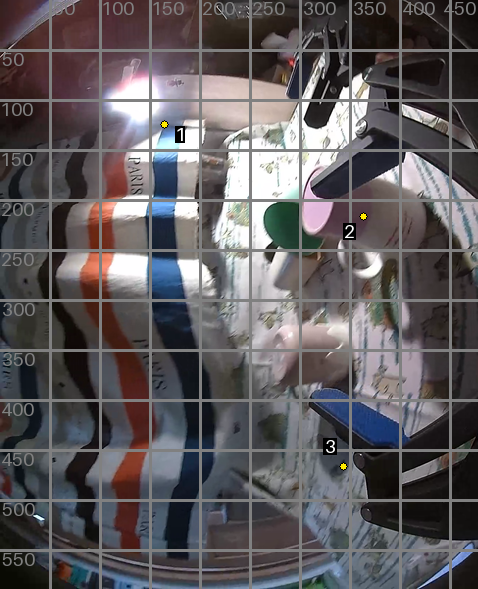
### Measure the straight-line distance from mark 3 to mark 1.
847 mm

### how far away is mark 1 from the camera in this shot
467 mm

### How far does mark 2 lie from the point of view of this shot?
137 mm

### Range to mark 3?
234 mm

